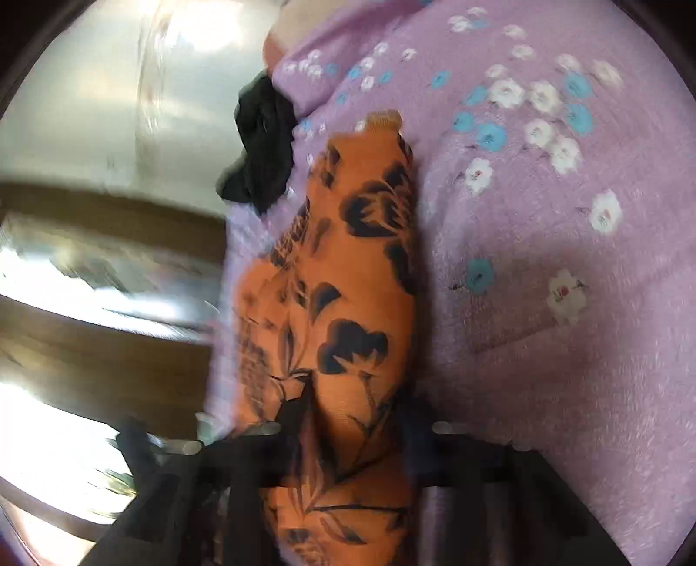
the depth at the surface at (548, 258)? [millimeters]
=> Roughly 92mm
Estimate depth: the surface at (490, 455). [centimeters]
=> Roughly 6.7cm
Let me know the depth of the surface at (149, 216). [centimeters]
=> Roughly 90.0cm
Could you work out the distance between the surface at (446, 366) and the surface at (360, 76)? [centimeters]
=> Roughly 38.6cm
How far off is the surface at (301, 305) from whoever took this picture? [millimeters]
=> Roughly 150mm
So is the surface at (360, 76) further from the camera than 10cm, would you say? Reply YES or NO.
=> YES
